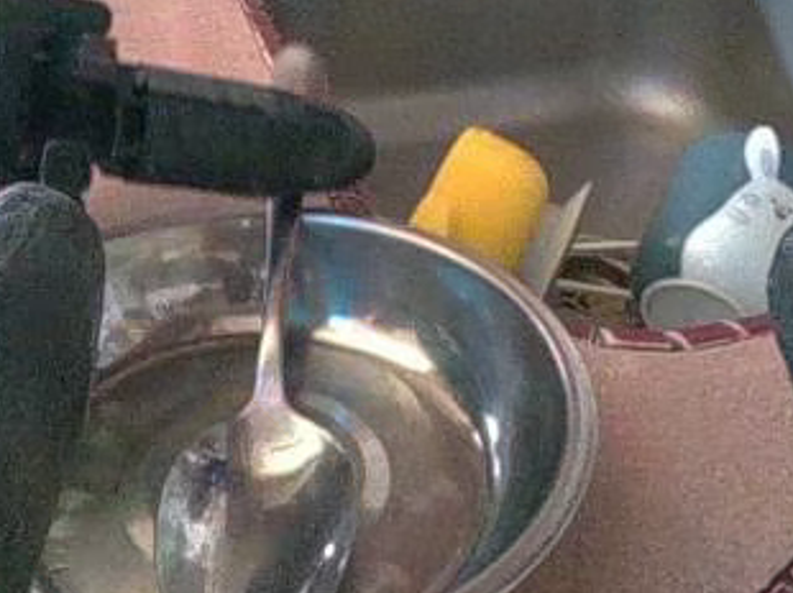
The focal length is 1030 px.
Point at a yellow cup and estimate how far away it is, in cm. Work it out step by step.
Position in the image: (487, 195)
Edges: (439, 172), (537, 221)
Size in the image = √((537 - 439)² + (221 - 172)²) = 110 px
Actual size ≈ 4.9 cm
Depth = focal length · actual size / size in the image = 1030 · 4.9 / 110 = 45.9 cm
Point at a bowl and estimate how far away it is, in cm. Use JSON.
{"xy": [423, 356], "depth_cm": 26.0}
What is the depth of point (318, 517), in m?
0.220
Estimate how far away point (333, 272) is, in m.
0.270
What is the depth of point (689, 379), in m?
0.262
